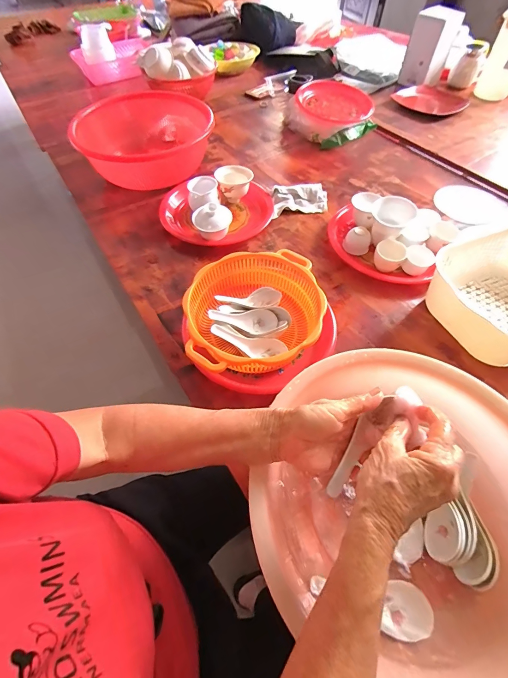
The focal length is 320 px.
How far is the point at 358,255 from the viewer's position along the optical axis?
67.3cm

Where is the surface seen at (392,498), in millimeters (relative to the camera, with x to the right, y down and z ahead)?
(108, 123, 262)

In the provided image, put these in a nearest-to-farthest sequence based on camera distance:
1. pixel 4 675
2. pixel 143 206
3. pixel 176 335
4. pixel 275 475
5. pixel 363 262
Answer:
1. pixel 4 675
2. pixel 275 475
3. pixel 176 335
4. pixel 363 262
5. pixel 143 206

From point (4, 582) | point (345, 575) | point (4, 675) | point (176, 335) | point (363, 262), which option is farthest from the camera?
point (363, 262)

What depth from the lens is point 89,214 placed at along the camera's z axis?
742mm

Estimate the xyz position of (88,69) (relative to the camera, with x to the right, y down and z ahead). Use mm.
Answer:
(-649, -1060, 1168)

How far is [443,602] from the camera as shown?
36.8 centimetres

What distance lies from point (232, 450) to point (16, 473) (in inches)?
7.15

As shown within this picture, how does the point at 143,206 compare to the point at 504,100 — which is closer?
the point at 143,206

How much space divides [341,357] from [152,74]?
1.144 metres

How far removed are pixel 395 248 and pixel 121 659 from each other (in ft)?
2.172

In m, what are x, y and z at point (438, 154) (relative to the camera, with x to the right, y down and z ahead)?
(0.505, -0.508, 0.861)

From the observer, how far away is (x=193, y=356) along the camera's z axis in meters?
0.456

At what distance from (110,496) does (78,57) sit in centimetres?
162.0

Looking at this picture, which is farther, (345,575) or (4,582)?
(345,575)

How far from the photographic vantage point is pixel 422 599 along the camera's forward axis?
360 mm

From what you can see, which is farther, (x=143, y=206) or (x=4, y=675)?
(x=143, y=206)

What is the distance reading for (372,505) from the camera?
26.3 centimetres

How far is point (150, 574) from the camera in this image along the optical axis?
39.5 centimetres

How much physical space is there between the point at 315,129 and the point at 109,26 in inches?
47.77

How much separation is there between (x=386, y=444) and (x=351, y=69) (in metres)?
1.485

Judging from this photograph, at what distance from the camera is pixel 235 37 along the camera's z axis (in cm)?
135.1

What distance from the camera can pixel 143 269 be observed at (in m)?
0.654
